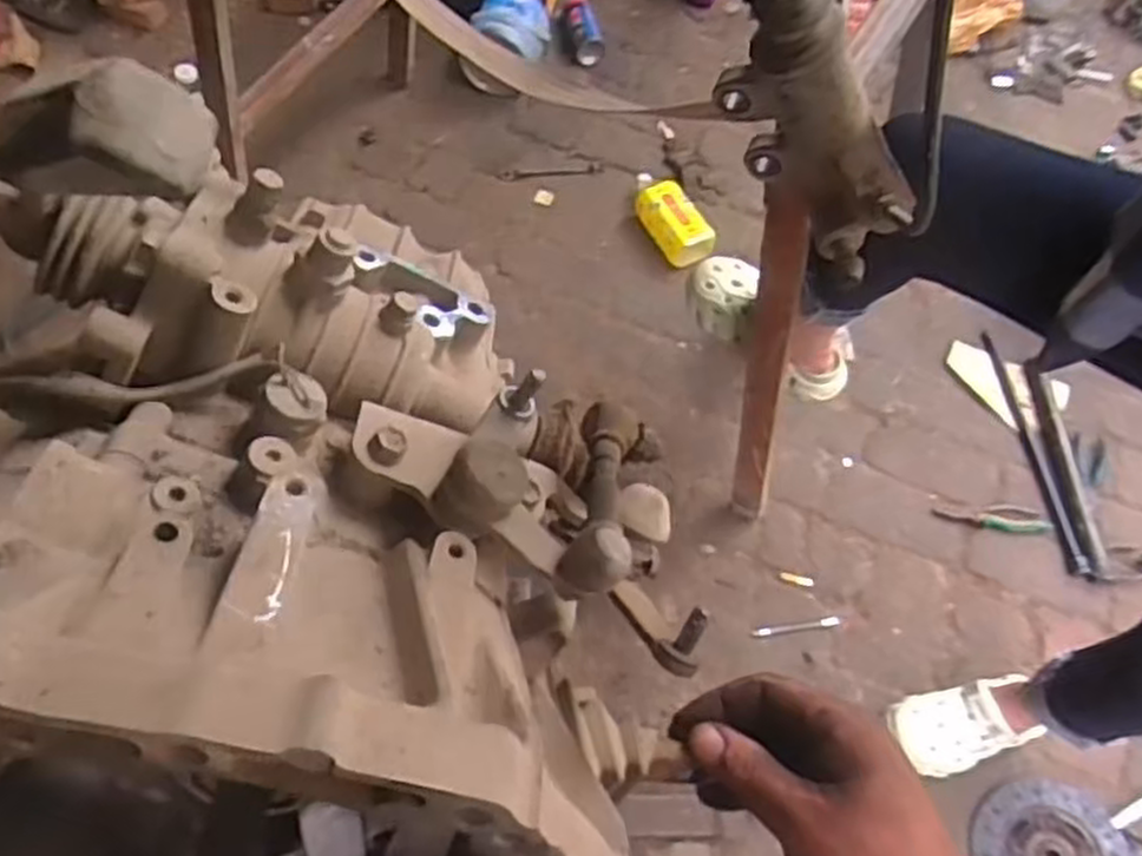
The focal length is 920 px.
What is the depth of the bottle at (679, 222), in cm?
167.5
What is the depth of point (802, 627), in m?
1.426
